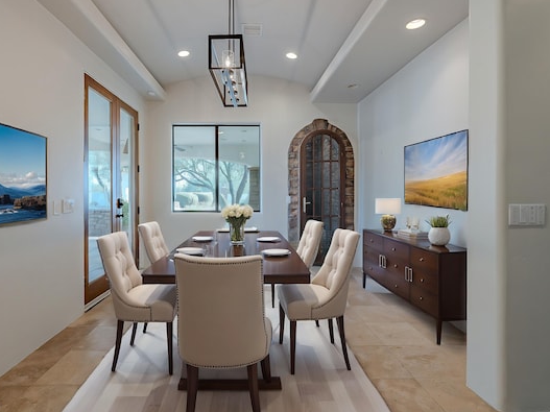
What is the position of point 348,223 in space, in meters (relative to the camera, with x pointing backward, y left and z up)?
(-5.86, -1.22, -0.30)

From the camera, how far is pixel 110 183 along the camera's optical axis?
4205 mm

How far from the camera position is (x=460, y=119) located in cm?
321

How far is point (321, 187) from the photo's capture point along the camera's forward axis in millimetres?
5907

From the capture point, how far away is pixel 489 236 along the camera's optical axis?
2049mm

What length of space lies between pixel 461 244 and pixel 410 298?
2.25ft

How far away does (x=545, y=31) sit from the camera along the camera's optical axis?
1.99m

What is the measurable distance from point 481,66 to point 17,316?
354 cm

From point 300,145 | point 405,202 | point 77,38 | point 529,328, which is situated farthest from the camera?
point 300,145

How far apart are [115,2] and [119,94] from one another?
4.69ft

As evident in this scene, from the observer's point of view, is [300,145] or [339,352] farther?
[300,145]

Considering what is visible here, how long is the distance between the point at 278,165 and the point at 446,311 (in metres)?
3.55

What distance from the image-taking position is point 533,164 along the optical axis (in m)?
2.01

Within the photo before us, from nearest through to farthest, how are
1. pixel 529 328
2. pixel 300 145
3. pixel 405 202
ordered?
1. pixel 529 328
2. pixel 405 202
3. pixel 300 145

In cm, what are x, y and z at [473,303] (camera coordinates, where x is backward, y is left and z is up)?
(-221, -122, -60)

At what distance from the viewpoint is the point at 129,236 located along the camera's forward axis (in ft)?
16.7

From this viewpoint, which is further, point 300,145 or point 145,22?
point 300,145

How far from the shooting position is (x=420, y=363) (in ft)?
8.59

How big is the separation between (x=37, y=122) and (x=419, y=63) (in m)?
3.87

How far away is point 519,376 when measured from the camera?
2.04 meters

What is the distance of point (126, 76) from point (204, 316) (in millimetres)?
3913

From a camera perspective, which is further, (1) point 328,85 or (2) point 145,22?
(1) point 328,85

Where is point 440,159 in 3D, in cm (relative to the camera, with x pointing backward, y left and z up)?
(-350, -164, 47)
